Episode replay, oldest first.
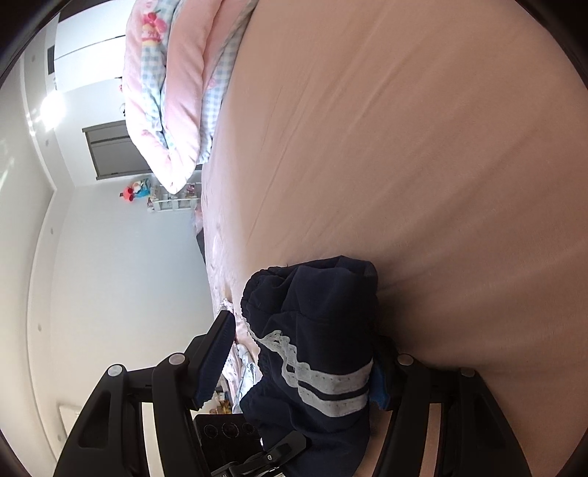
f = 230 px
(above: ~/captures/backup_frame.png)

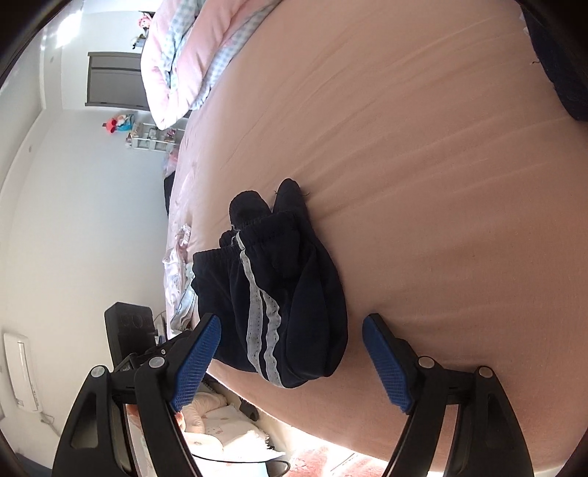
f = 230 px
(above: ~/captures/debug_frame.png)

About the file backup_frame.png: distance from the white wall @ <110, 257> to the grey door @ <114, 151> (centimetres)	122.7
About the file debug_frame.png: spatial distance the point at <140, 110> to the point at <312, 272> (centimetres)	300.6
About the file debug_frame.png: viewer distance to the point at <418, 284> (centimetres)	9.4
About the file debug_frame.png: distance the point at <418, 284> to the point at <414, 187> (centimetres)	4.7
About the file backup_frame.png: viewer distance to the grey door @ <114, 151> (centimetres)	177.1
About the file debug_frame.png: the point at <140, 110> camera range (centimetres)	178.0
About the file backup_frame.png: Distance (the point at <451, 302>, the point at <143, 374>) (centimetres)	11.3
